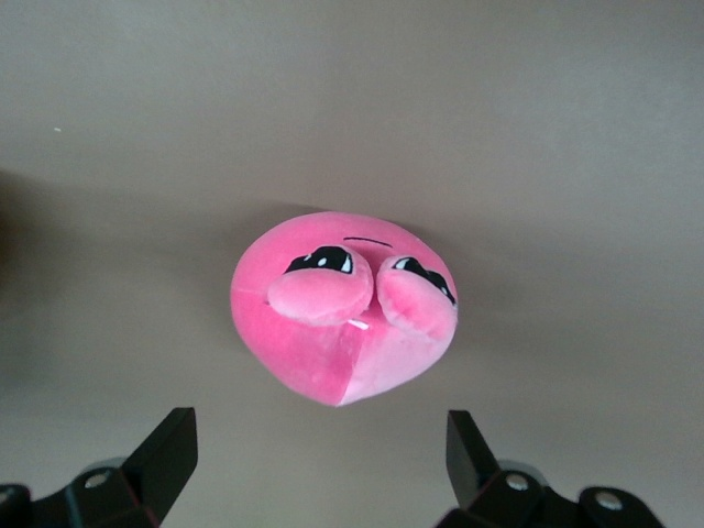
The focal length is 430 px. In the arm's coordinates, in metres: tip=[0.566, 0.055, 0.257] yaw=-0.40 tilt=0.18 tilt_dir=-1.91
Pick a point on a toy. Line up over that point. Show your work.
Toy: at (343, 301)
Spot straight below the gripper: (337, 250)
Offset right in the image ≈ 0.007 m
Offset up in the image ≈ 0.020 m, after correcting for the viewing angle (in raw pixels, the point is below the landing spot)
Image right, in the arm's axes = (cos(yaw), sin(yaw)) = (cos(-0.40), sin(-0.40)) = (0.921, -0.389)
Image up, in the arm's axes = (-sin(yaw), cos(yaw)) = (0.389, 0.921)
Move = offset right × image right + offset up × image up = 0.007 × (0.921, -0.389) + 0.020 × (0.389, 0.921) = (0.014, 0.016) m
Goal = tip + move = (0.566, 0.055) + (0.014, 0.016) = (0.580, 0.071) m
Length of the move = √(0.014² + 0.016²) = 0.021 m
Lined up before the move (within 0.02 m)? 0.021 ≥ 0.02, so no
